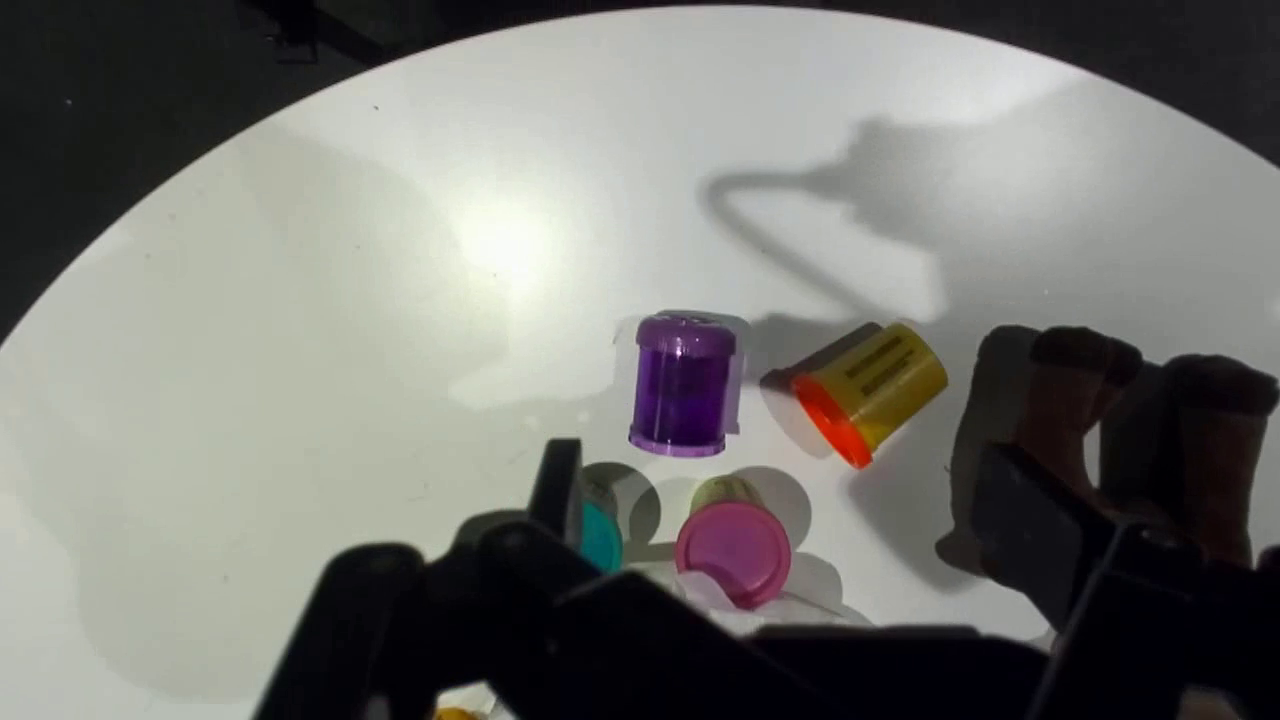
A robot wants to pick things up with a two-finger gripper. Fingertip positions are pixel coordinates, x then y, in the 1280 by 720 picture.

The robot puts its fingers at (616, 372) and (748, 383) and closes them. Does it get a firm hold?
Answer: Yes

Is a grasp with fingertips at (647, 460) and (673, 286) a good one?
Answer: Yes

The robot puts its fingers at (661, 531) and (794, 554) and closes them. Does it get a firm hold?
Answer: Yes

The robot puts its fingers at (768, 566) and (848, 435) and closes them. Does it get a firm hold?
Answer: No

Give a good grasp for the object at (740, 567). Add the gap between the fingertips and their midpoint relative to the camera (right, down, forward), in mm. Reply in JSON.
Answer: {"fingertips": [[653, 528], [799, 564]], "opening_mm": 72, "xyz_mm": [39, 88, 353]}

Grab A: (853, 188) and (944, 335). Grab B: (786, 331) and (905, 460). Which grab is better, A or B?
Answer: B

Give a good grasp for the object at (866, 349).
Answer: [[810, 448], [938, 322]]

